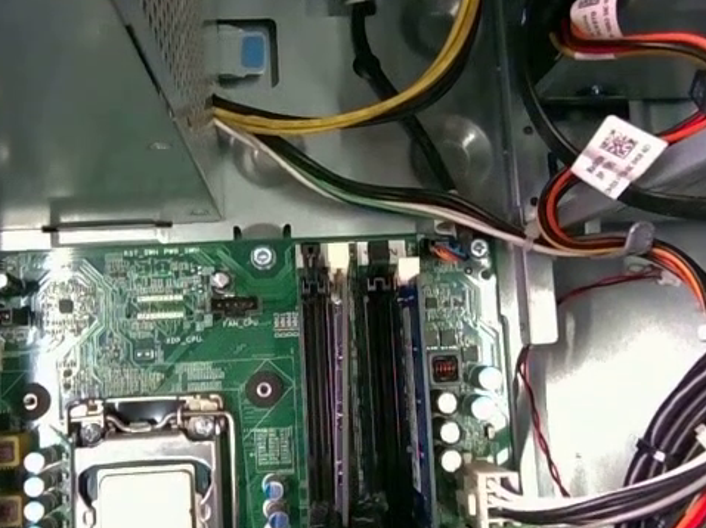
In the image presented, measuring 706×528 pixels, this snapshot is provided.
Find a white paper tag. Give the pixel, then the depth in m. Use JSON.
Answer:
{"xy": [613, 155], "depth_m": 0.135}

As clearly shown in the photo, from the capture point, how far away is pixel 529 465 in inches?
8.04

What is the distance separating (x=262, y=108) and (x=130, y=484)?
5.37 inches

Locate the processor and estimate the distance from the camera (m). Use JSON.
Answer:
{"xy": [144, 519], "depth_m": 0.172}

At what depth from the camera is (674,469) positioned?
14.6 centimetres

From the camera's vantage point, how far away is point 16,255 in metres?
0.19

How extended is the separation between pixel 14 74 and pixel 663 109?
0.22 m

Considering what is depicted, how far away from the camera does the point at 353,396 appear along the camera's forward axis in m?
0.18

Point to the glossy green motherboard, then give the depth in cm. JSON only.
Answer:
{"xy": [179, 322], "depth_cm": 18.8}

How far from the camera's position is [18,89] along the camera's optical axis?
0.10 meters

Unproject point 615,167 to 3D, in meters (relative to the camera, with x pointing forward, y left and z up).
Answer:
(0.137, -0.059, 0.022)

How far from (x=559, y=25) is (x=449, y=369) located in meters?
0.11

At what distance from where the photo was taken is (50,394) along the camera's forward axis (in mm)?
180

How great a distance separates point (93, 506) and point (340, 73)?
171 mm

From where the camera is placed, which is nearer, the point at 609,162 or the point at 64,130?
the point at 64,130

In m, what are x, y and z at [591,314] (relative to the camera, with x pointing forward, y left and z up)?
(0.221, -0.088, -0.019)

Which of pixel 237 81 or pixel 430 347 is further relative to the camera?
pixel 237 81

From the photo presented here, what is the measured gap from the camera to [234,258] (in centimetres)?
19.4

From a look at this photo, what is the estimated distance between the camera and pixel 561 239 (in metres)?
0.19
